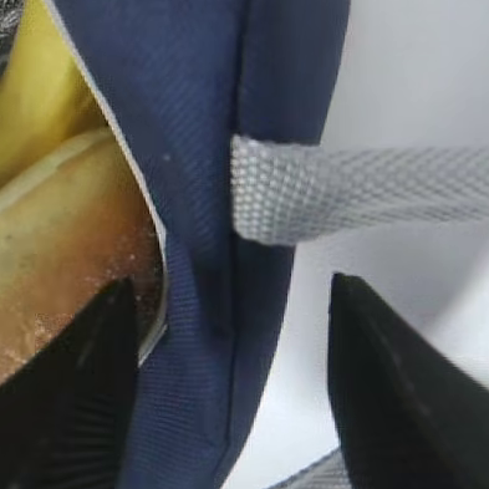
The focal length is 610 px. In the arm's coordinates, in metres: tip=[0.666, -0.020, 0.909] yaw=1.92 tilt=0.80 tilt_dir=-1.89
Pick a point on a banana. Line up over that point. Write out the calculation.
Banana: at (41, 105)
Spot straight below the gripper: (446, 268)
Error right in the image ≈ -0.096 m
Error up in the image ≈ 0.056 m
Image right, in the arm's axes = (cos(yaw), sin(yaw)) = (cos(1.92), sin(1.92)) = (-0.342, 0.940)
Image up, in the arm's axes = (-sin(yaw), cos(yaw)) = (-0.940, -0.342)
Move = error right × image right + error up × image up = -0.096 × (-0.342, 0.940) + 0.056 × (-0.940, -0.342) = (-0.020, -0.109) m
New position = tip + move = (0.666, -0.020) + (-0.020, -0.109) = (0.646, -0.129) m
Distance to move = √((-0.020)² + (-0.109)²) = 0.111 m
Lined up before moving (within 0.02 m)? 0.111 ≥ 0.02, so no
